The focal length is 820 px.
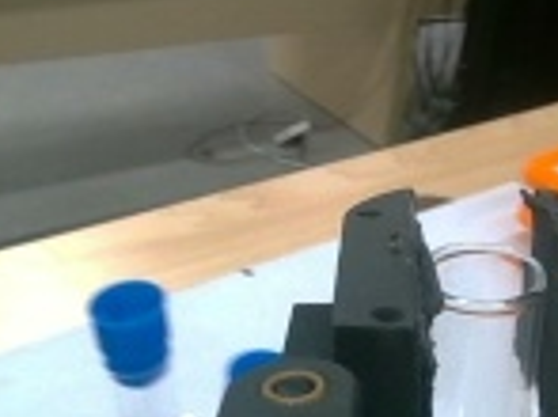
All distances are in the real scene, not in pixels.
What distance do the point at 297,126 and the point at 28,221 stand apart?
72.5cm

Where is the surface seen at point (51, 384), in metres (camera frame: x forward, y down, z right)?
(0.336, 0.070, -0.088)

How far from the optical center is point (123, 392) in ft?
0.609

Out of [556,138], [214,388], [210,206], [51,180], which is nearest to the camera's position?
[214,388]

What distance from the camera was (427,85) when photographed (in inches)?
75.03

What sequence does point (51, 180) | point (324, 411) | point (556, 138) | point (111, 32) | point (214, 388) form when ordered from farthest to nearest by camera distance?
point (51, 180), point (111, 32), point (556, 138), point (214, 388), point (324, 411)

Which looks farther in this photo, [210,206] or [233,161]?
[233,161]

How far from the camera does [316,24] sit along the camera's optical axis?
69.96 inches

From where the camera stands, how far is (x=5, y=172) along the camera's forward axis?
1837 millimetres

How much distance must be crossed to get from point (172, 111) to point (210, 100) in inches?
4.86

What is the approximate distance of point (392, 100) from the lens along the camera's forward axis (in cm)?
191.9

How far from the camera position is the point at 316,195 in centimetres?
51.8

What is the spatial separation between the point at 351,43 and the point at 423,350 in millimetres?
1979

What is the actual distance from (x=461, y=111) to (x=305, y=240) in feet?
3.793

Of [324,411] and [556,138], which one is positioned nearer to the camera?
[324,411]

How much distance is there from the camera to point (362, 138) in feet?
6.708

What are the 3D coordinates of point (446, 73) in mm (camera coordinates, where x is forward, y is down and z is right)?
(1878, -310, 389)

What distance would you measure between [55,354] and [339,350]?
0.294 m

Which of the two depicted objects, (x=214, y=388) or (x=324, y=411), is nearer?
(x=324, y=411)

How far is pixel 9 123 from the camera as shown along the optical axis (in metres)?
2.039

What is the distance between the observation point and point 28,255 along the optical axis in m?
0.446

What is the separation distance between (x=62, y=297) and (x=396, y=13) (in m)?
1.561

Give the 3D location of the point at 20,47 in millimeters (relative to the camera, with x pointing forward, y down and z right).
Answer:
(1516, -279, -441)
